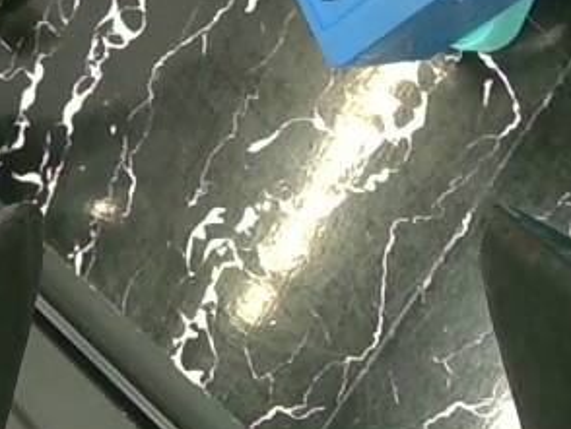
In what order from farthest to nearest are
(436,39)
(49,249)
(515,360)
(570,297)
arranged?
(49,249) → (436,39) → (515,360) → (570,297)

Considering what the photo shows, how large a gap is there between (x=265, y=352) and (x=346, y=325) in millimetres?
46

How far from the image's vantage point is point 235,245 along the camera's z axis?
1.243 feet

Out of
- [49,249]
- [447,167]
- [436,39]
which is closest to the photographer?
[436,39]

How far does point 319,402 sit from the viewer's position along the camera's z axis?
1.205 feet

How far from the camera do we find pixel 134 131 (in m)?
0.399

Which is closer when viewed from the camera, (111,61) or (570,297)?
(570,297)

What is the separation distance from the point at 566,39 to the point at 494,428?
0.163 metres

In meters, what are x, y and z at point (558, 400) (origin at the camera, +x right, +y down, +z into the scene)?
(0.040, 0.027, 0.116)

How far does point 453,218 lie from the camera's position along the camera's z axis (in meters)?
0.329

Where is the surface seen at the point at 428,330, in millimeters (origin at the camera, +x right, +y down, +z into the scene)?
(62, 50, 340)

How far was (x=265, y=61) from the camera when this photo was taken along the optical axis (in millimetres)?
361

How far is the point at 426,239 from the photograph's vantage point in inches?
13.22

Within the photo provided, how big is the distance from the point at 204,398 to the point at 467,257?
158 millimetres

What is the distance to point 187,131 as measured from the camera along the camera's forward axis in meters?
0.385

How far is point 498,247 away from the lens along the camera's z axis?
0.463 ft

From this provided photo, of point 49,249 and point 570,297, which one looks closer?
point 570,297

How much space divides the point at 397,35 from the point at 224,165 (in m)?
0.154

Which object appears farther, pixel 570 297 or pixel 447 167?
pixel 447 167

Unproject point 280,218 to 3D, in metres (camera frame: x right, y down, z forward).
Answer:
(-0.002, 0.001, 0.366)

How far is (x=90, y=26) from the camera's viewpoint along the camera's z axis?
0.406m

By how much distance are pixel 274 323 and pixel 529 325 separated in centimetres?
25.3
